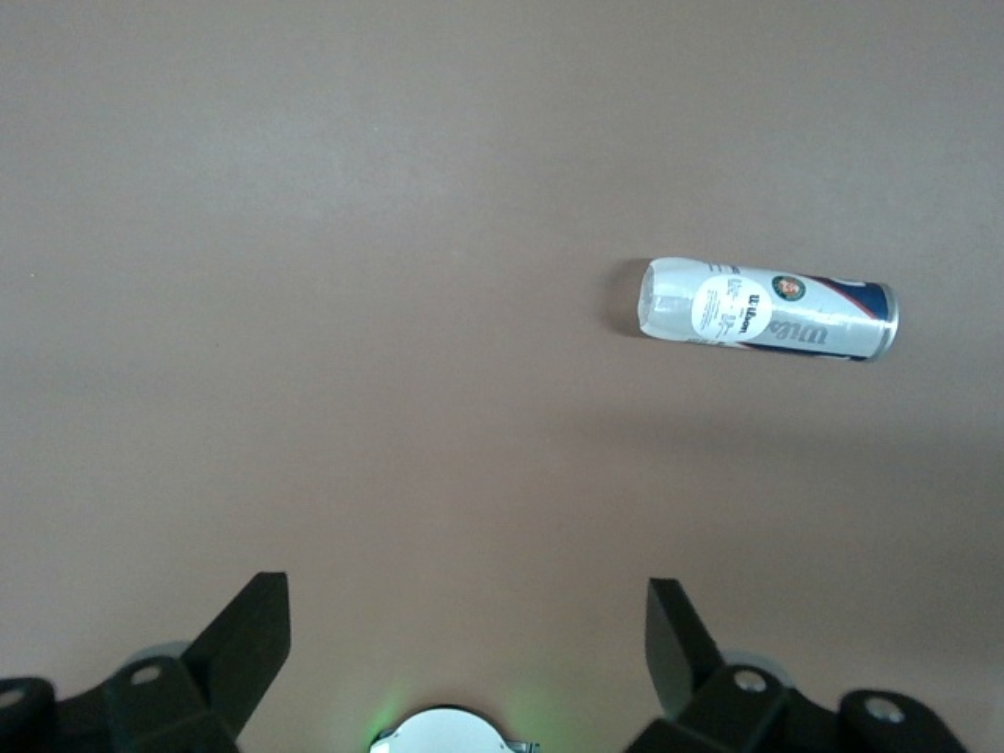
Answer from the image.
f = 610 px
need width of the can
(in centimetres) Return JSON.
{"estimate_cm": 6.9}
